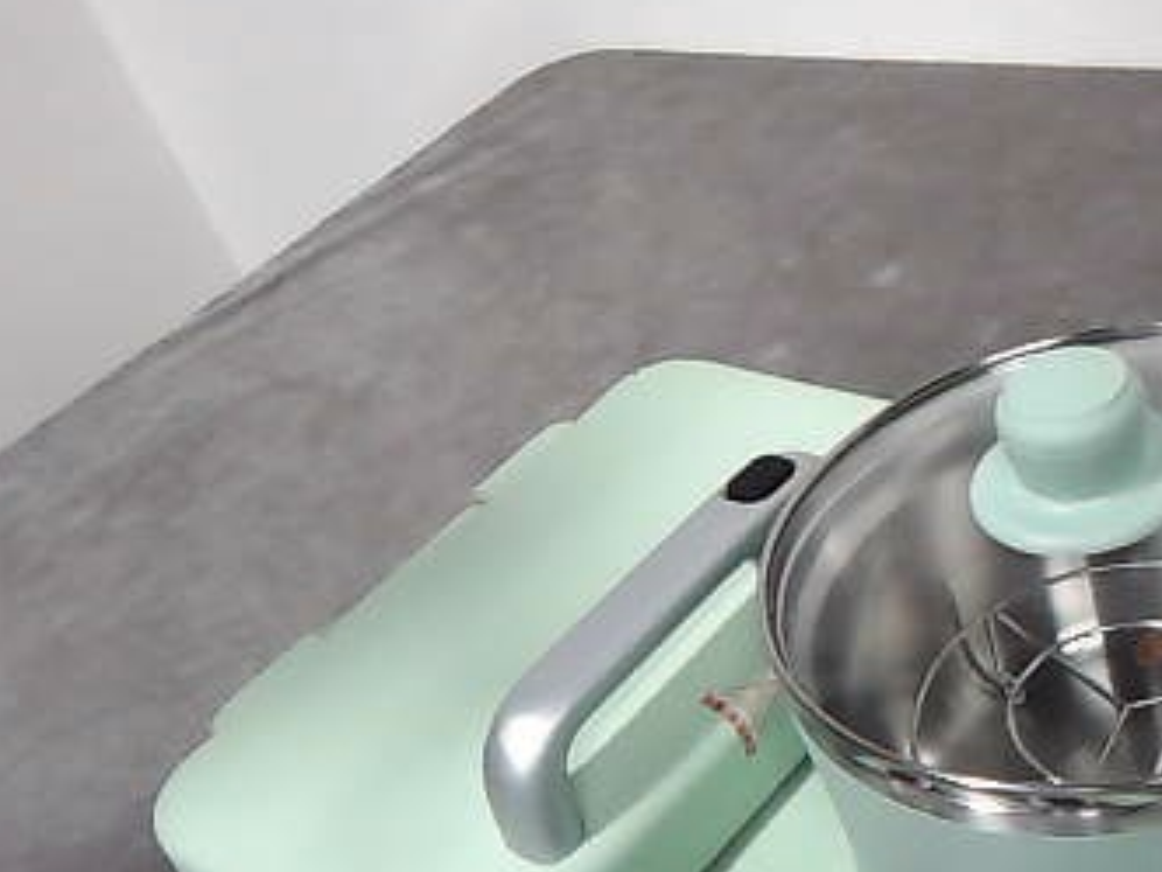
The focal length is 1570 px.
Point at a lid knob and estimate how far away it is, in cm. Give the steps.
Location: (1090, 467)
Endpoints: (1003, 391), (1142, 539)
Span in pixels = sqrt((1142 - 1003)^2 + (539 - 391)^2) = 203 px
True span ≈ 4.2 cm
Distance = focal length * true span / span in pixels = 1570 * 4.2 / 203 = 32.5 cm
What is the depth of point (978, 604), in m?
0.385
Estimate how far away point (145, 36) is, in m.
1.506
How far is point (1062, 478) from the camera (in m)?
0.328
